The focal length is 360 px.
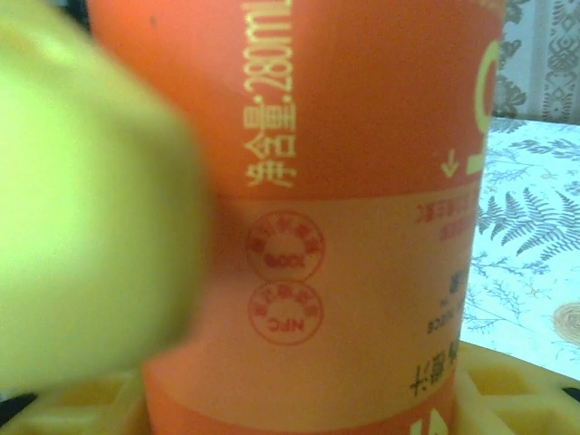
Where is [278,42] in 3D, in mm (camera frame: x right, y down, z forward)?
(-2, -20, 41)

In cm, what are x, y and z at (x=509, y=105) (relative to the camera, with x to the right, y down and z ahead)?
(31.6, -16.2, 50.9)

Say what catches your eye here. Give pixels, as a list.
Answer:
- orange-labelled clear plastic bottle (362, 227)

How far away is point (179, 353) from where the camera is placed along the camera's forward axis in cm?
5.0

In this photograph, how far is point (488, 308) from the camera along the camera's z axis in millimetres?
338

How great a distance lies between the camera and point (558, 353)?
29.2cm

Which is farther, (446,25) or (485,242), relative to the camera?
(485,242)

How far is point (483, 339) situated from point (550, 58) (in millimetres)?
362

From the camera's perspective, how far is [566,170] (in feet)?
1.34

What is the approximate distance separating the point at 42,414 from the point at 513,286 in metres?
0.39

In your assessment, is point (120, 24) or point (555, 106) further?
point (555, 106)

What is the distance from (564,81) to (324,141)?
55.0 cm

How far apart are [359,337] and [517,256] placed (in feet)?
1.26

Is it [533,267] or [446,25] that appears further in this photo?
[533,267]

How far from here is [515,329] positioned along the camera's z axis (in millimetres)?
317

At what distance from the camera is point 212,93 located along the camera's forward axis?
4.3 centimetres

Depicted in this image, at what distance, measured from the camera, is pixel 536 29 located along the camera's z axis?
424mm

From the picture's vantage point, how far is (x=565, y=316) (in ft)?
1.01
